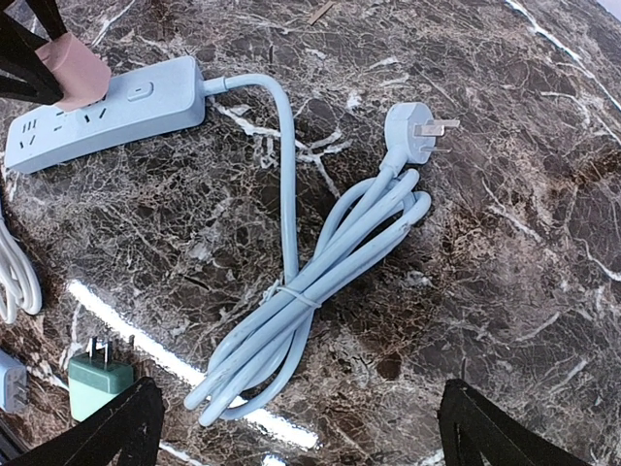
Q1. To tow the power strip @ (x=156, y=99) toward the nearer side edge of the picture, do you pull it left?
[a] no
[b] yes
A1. [b] yes

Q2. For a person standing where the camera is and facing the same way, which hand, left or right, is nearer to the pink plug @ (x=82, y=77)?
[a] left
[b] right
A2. [a] left

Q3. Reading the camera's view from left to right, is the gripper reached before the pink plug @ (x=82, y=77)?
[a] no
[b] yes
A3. [a] no

